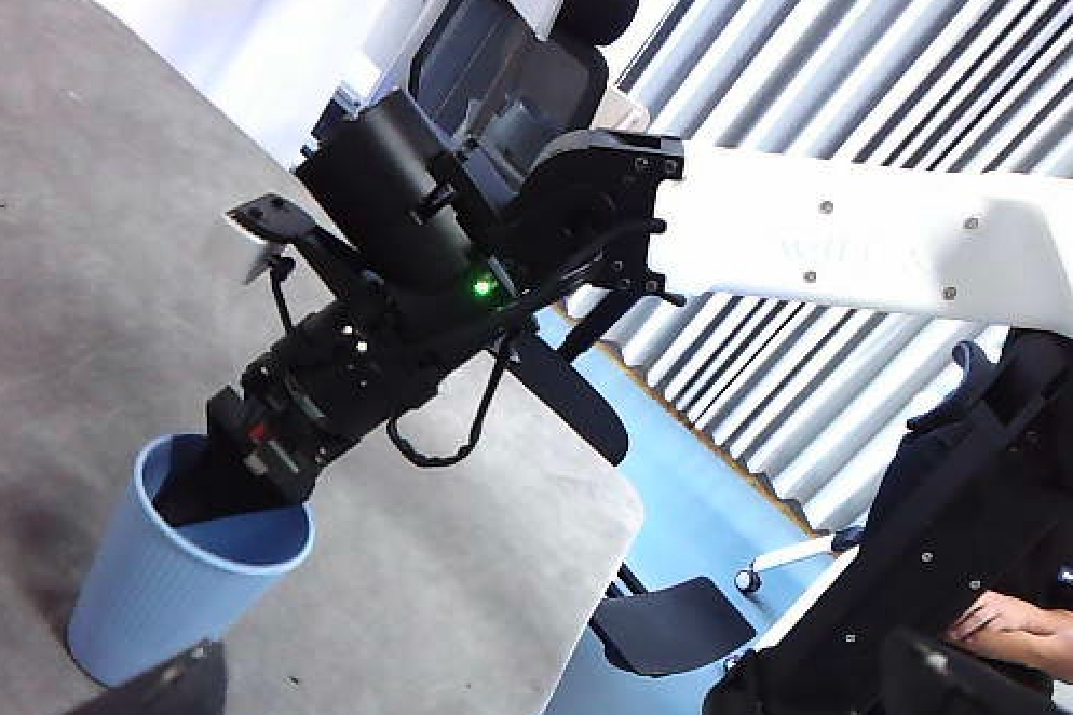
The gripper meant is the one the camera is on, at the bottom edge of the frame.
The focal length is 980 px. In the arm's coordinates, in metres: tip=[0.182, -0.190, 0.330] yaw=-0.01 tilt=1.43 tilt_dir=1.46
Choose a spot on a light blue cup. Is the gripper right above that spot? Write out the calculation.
Light blue cup: at (163, 588)
Spot straight below the gripper: below the picture
Gap right in the picture ≈ -0.043 m
Gap up in the picture ≈ 0.246 m
Picture right, in the arm's axes = (cos(yaw), sin(yaw)) = (cos(-0.01), sin(-0.01)) = (1.000, -0.010)
Picture up, in the arm's axes = (-sin(yaw), cos(yaw)) = (0.010, 1.000)
Move = gap right * picture right + gap up * picture up = -0.043 * (1.000, -0.010) + 0.246 * (0.010, 1.000) = (-0.041, 0.246) m
New position = tip + move = (0.182, -0.190) + (-0.041, 0.246) = (0.141, 0.056) m
Length of the move = sqrt((-0.041)^2 + 0.246^2) = 0.249 m
Lined up (within 0.02 m)? 0.249 >= 0.02, so no
